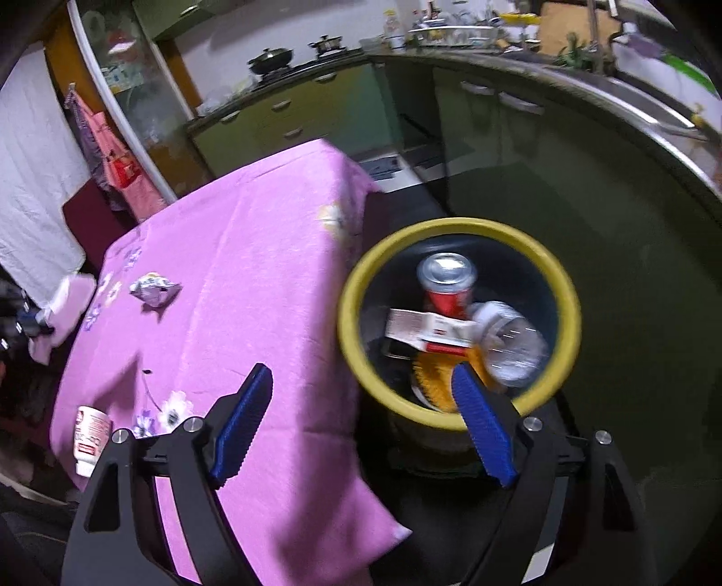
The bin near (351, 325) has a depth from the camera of 263 millimetres.
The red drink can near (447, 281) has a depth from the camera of 291 millimetres.
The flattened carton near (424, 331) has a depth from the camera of 259 millimetres.
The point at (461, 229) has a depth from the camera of 304 millimetres.
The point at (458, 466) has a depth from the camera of 433 millimetres.
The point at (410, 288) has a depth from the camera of 336 millimetres.
